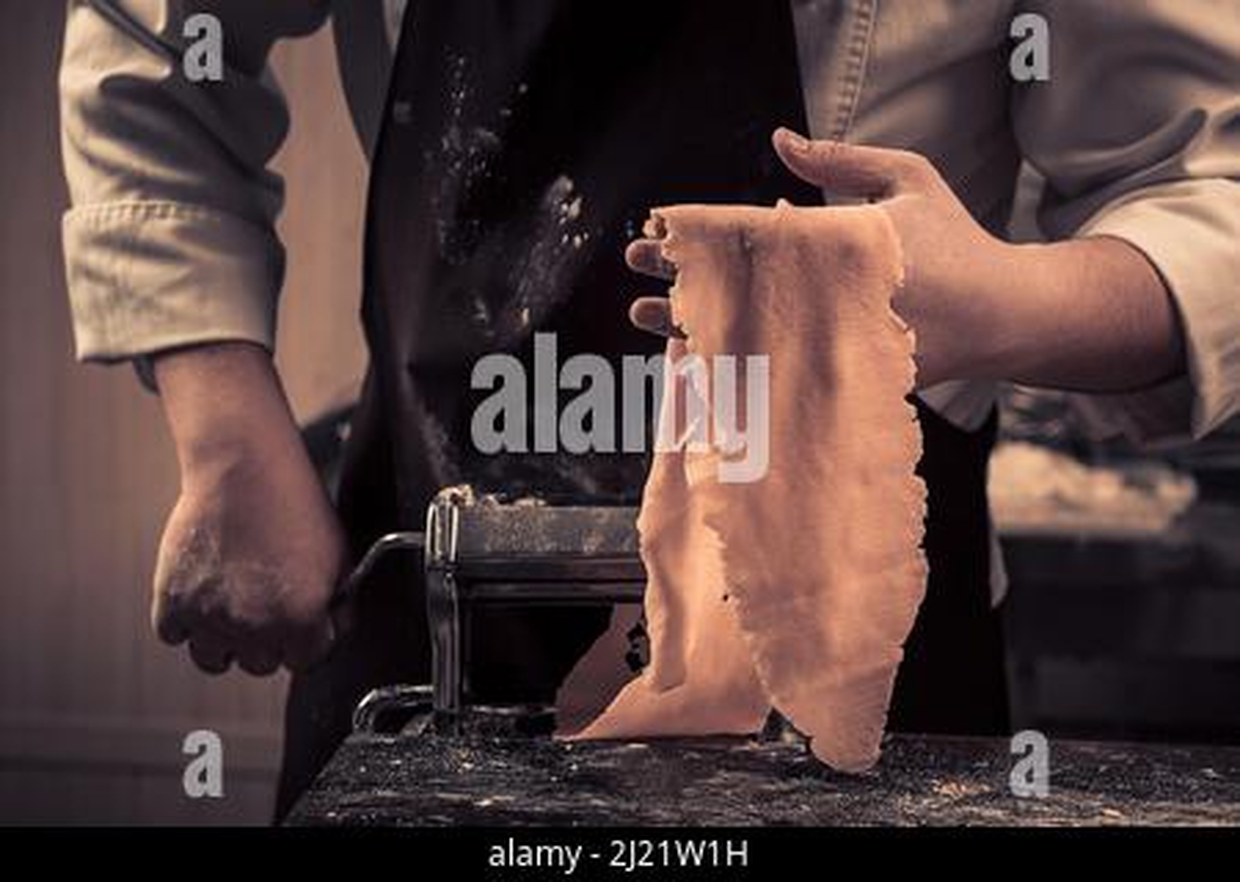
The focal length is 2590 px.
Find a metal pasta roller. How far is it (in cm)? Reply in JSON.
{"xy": [505, 577], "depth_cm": 133.0}
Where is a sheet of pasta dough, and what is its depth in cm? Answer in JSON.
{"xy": [792, 530], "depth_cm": 125.9}
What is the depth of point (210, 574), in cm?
151.7
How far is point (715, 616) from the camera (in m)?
1.291
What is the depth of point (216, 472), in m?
1.513
